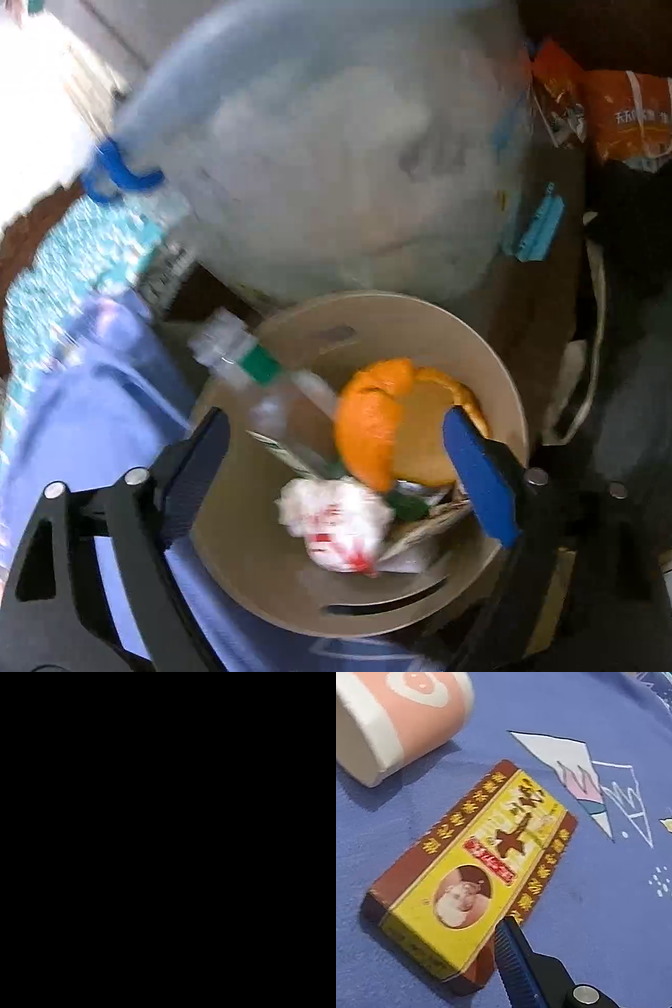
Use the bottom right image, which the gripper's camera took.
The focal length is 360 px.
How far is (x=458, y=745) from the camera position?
235 mm

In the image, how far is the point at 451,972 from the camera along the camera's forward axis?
131mm

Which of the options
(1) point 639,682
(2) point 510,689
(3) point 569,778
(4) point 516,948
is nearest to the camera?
(4) point 516,948

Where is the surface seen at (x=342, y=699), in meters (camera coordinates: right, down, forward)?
(-0.075, -0.069, 0.150)

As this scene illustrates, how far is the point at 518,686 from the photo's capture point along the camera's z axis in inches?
13.04

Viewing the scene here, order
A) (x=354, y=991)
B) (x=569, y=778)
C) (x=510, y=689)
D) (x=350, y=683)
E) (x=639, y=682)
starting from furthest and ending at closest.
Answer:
1. (x=639, y=682)
2. (x=510, y=689)
3. (x=569, y=778)
4. (x=350, y=683)
5. (x=354, y=991)

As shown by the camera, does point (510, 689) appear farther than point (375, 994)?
Yes

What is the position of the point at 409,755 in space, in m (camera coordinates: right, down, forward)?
(-0.048, -0.044, 0.176)

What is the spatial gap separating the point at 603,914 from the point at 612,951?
0.080ft

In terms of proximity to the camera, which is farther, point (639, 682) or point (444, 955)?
point (639, 682)

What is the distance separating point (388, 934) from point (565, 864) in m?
0.125

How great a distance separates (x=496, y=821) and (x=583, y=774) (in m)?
0.146

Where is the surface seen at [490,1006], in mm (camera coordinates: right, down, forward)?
(-3, 76, 153)

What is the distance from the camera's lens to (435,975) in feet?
0.460

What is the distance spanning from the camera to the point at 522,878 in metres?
0.168

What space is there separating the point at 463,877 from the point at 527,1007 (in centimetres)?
7.3

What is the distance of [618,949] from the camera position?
0.213m

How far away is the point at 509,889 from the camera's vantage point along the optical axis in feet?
0.526

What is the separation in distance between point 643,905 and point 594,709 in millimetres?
245

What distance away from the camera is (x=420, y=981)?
5.60 inches

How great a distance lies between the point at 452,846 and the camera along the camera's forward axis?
6.12 inches

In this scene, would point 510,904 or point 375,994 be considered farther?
point 510,904
